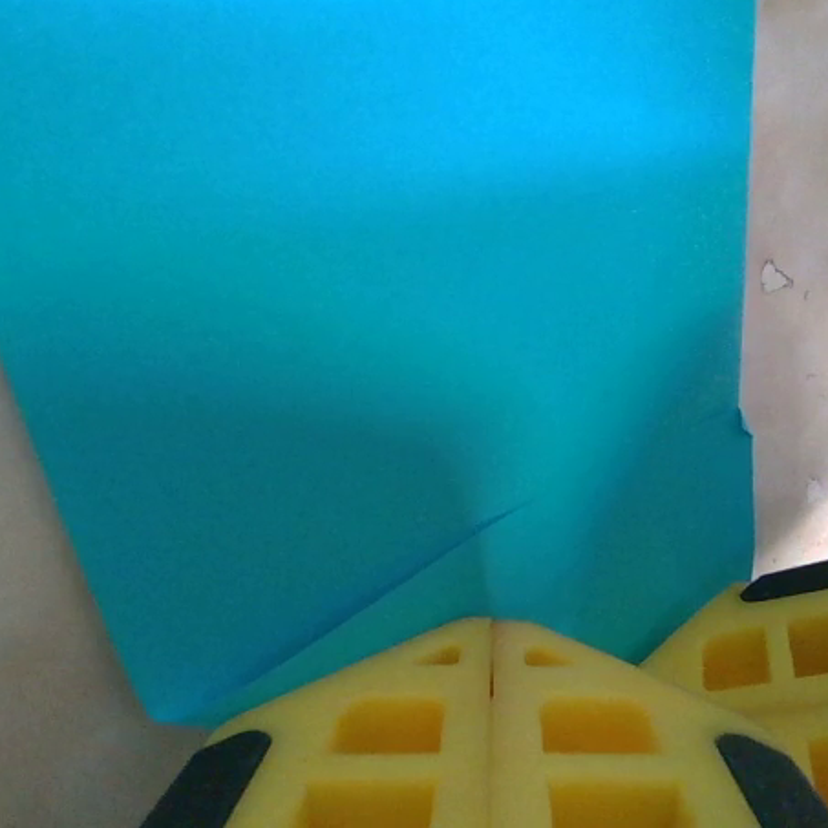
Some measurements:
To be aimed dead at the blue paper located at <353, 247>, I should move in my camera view up.
